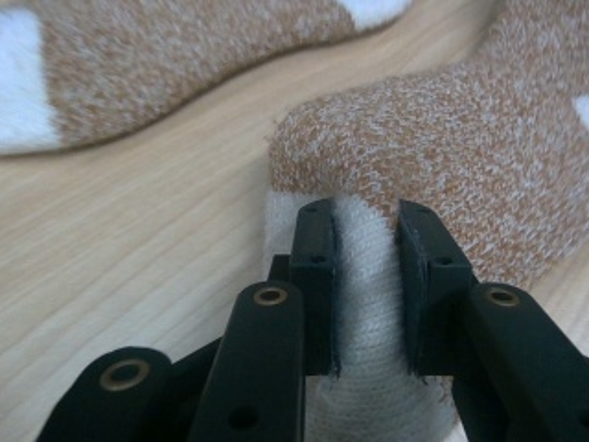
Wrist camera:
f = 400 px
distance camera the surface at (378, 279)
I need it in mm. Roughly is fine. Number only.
91
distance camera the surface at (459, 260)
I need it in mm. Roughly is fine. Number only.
75
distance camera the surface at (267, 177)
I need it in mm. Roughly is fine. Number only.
151
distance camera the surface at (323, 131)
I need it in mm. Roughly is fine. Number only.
119
